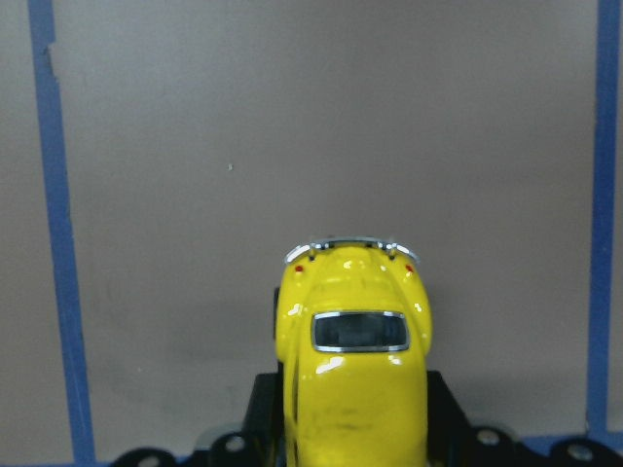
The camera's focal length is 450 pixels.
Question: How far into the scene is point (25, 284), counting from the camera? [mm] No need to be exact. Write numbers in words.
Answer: one hundred ninety-nine millimetres

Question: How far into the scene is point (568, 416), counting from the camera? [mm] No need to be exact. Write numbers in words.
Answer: two hundred twelve millimetres

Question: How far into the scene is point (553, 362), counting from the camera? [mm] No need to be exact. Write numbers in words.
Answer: two hundred nine millimetres

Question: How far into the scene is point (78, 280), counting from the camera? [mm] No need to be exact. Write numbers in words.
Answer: one hundred ninety-nine millimetres

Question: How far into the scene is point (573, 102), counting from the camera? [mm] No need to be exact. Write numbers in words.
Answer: one hundred ninety-six millimetres

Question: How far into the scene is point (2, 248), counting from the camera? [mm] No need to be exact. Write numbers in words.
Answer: one hundred ninety-seven millimetres

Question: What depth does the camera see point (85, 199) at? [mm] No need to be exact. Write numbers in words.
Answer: one hundred ninety-six millimetres

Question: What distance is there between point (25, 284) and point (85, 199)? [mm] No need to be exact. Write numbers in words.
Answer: forty-seven millimetres

